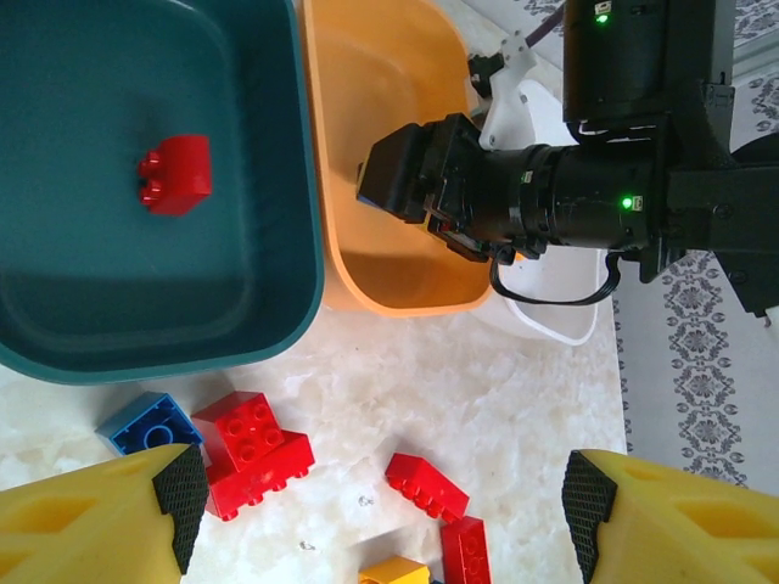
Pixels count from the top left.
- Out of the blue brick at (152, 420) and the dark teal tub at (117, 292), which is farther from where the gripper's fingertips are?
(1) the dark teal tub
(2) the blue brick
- 1
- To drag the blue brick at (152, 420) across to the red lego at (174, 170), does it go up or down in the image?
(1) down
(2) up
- 2
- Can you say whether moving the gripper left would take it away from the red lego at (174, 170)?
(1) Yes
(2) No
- 2
